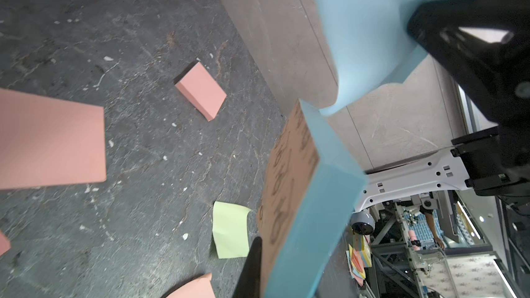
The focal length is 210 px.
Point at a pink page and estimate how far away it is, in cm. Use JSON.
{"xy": [41, 135], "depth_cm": 18.0}
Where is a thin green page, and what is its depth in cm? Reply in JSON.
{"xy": [229, 215], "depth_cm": 32.8}
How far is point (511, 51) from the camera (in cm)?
9.3
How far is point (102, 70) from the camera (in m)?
0.243
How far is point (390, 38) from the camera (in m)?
0.110
